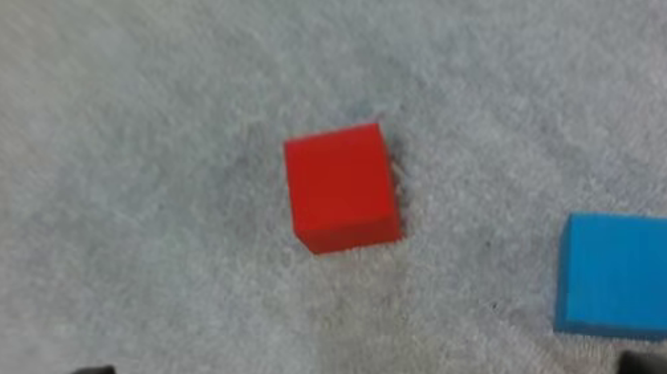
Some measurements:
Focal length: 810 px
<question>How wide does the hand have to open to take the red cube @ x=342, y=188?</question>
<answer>The red cube @ x=342, y=188: about 3.9 centimetres.</answer>
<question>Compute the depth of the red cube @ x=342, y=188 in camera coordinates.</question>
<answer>That's 29.5 centimetres.</answer>
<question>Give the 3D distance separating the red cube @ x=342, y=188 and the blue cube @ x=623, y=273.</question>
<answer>About 10.0 centimetres.</answer>
